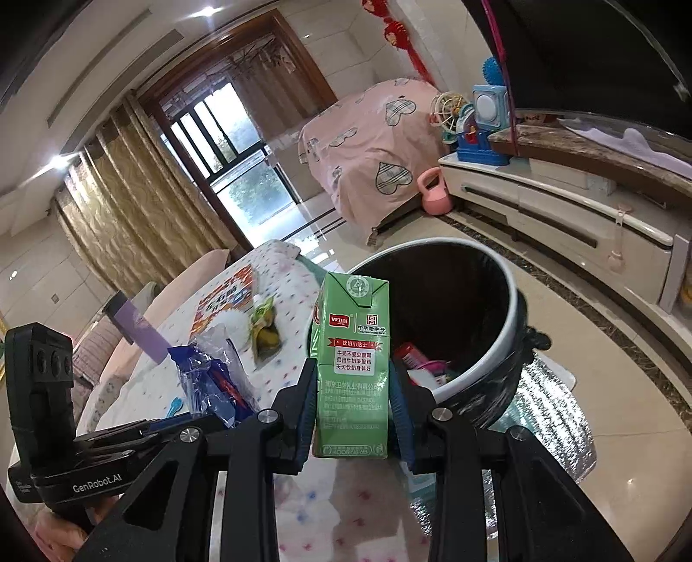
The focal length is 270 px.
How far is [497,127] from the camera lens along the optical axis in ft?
2.598

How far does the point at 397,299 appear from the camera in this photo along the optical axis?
32.9 centimetres

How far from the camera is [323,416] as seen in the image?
0.329ft

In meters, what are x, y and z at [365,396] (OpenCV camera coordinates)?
(0.006, 0.042, 0.107)

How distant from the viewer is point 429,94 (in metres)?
1.079

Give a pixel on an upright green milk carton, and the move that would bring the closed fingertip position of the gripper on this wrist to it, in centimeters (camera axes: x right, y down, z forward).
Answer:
(353, 376), offset (-0.1, -0.3, -2.0)

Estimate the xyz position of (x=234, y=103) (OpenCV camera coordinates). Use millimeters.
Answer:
(-1576, -2597, 2628)

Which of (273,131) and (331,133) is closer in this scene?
(331,133)

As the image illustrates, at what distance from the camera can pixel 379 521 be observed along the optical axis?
12.8 centimetres

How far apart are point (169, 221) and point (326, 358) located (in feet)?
8.234

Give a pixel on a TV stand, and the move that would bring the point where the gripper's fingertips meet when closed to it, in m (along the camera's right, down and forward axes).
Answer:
[562, 216], offset (0.626, -0.275, 0.451)

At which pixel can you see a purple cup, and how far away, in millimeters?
(134, 329), 442 millimeters

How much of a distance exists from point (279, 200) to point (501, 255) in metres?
3.279

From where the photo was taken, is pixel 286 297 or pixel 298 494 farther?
pixel 286 297

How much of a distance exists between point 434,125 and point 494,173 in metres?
0.515

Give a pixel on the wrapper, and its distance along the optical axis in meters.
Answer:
(208, 381), 0.145 meters

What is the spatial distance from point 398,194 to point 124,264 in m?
2.596

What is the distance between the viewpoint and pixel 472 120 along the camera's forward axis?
912mm

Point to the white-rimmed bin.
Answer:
(489, 350)

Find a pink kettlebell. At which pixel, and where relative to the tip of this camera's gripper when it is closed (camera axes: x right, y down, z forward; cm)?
(435, 193), offset (44.9, -59.6, 118.3)

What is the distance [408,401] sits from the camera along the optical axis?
8.8 cm

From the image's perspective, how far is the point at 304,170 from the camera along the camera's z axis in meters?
3.250

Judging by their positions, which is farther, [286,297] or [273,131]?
[273,131]
